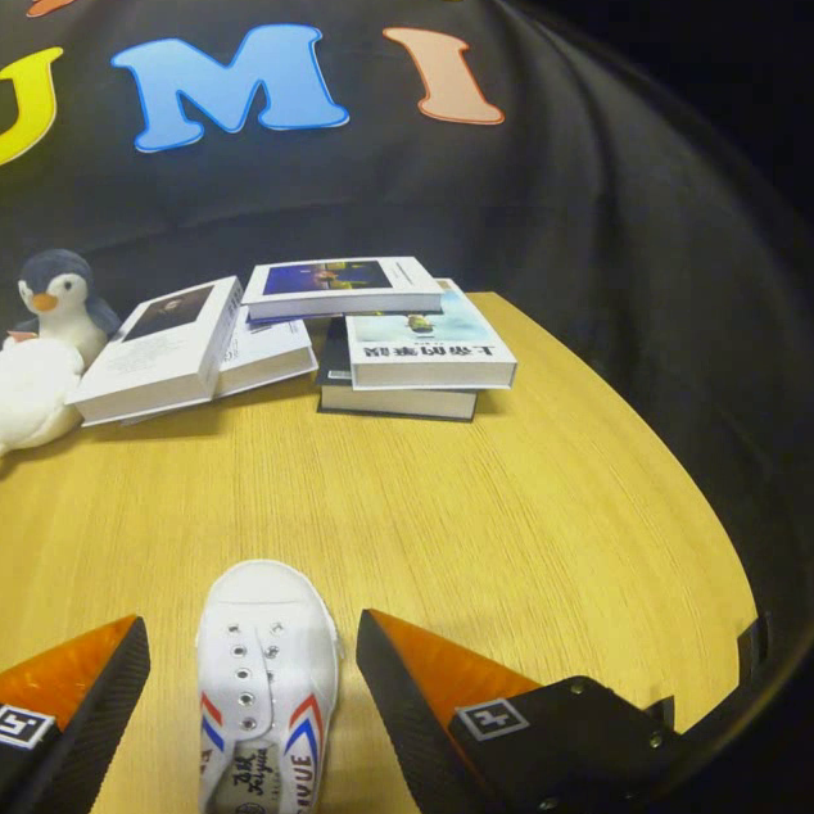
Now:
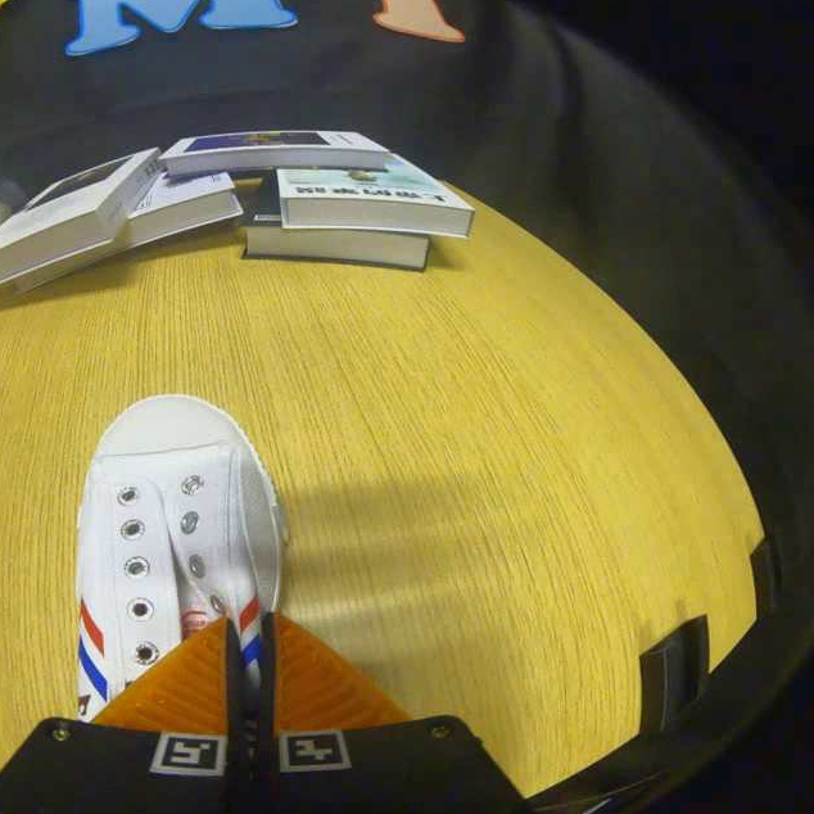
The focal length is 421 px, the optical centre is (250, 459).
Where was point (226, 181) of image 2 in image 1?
[302, 334]
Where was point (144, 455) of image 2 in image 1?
[244, 604]
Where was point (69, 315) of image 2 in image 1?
[174, 458]
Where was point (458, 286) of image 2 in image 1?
[500, 435]
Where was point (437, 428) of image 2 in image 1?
[466, 574]
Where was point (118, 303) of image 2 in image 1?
[214, 453]
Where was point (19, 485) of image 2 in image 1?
[141, 607]
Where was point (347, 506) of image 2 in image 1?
hidden
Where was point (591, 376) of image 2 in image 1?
[604, 511]
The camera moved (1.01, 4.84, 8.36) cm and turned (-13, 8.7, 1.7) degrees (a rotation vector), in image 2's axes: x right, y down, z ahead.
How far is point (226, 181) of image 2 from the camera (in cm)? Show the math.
In image 1: (302, 334)
Lens distortion: too large to triangulate
Estimated depth ≈ 31.7 cm
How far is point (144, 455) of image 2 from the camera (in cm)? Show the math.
In image 1: (244, 604)
Lens distortion: too large to triangulate
Estimated depth ≈ 18.1 cm
